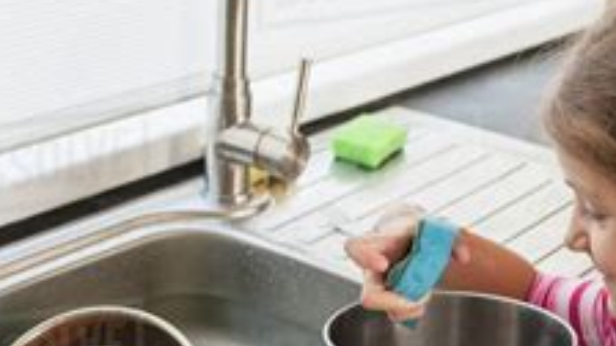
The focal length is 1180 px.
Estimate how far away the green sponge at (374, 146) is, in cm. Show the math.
Edge pixels: (331, 140), (407, 140)
True span ~ 9.6 cm
Span in the image = 407 - 331 = 76 px
Distance from the camera = focal length * true span / span in the image = 1180 * 9.6 / 76 = 149.1 cm
